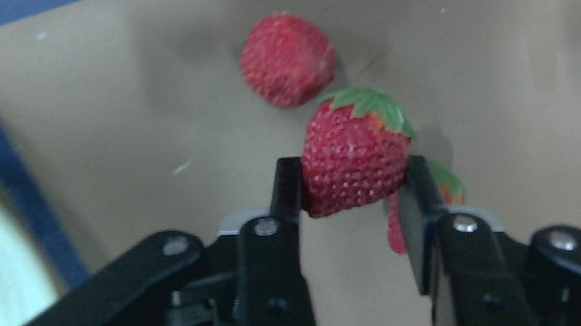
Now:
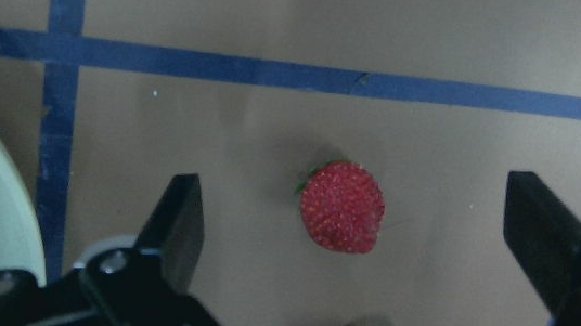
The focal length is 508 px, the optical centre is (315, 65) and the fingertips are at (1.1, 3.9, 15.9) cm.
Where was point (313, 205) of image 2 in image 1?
[251, 68]
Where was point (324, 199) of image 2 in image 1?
[257, 57]
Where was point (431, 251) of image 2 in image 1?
[417, 73]
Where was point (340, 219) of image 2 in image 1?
[276, 68]
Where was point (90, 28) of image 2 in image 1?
out of view
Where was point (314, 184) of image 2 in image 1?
[244, 49]
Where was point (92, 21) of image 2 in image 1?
out of view
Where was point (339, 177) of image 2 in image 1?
[263, 30]
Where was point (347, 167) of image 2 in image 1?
[269, 19]
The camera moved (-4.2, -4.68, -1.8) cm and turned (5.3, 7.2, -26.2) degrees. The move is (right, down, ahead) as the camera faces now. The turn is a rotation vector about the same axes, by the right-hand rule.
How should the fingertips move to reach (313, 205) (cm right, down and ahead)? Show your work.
Same point in image 1: (251, 68)
Lens distortion: small
Without the rotation = (251, 68) rotated by (-5.3, -7.2, 26.2) degrees = (181, 70)
Parallax in y = 70 - 205 = -135 px
Pixels from centre = 70 - 65 = 5 px
Depth = (focal length · move down - pixels from centre · move ahead) / parallax = (508 · (-4.68) - 5 · (-1.8)) / (-135) = (-2377.44 - (-9)) / (-135) = -2368.44 / (-135) = 17.5 cm
Right of the camera = (x - centre x) · depth / focal length = (313 - 315) · 17.5 / 508 = -0.1 cm
Down from the camera = (y - centre y) · depth / focal length = (205 - 65) · 17.5 / 508 = 4.8 cm
Offset = (right, down, depth) - fingertips = (-0.1, 4.8, 17.5) - (1.1, 3.9, 15.9) = (-1.2, 0.9, 1.6) cm
Between the fingers? maybe
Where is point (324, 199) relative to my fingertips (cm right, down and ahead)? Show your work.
Same point in image 1: (257, 57)
Lens distortion: small
Without the rotation = (257, 57) rotated by (-5.3, -7.2, 26.2) degrees = (192, 63)
Parallax in y = 63 - 199 = -136 px
Pixels from centre = 63 - 65 = -2 px
Depth = (focal length · move down - pixels from centre · move ahead) / parallax = (508 · (-4.68) - (-2) · (-1.8)) / (-136) = (-2377.44 - 3.6) / (-136) = -2381.04 / (-136) = 17.5 cm
Right of the camera = (x - centre x) · depth / focal length = (324 - 315) · 17.5 / 508 = 0.3 cm
Down from the camera = (y - centre y) · depth / focal length = (199 - 65) · 17.5 / 508 = 4.6 cm
Offset = (right, down, depth) - fingertips = (0.3, 4.6, 17.5) - (1.1, 3.9, 15.9) = (-0.8, 0.7, 1.6) cm
Between the fingers? maybe
